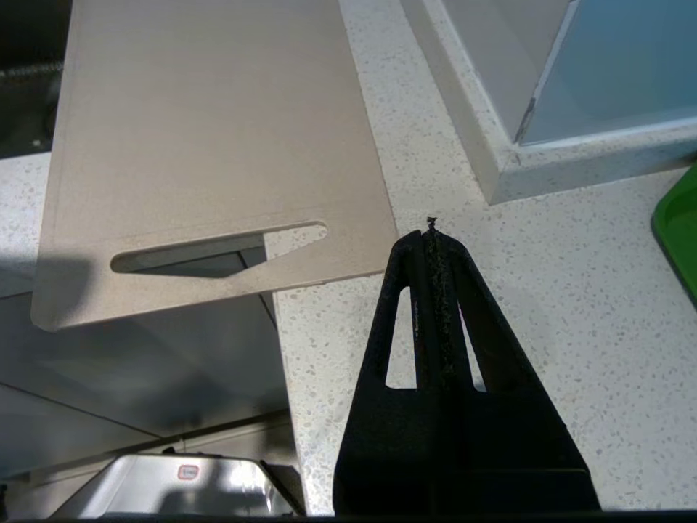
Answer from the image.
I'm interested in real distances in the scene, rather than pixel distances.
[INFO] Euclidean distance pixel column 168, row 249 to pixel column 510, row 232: 25.6 cm
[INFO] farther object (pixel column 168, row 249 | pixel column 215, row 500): Pixel column 215, row 500
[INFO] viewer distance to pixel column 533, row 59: 27.9 cm
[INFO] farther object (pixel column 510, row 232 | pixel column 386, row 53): Pixel column 386, row 53
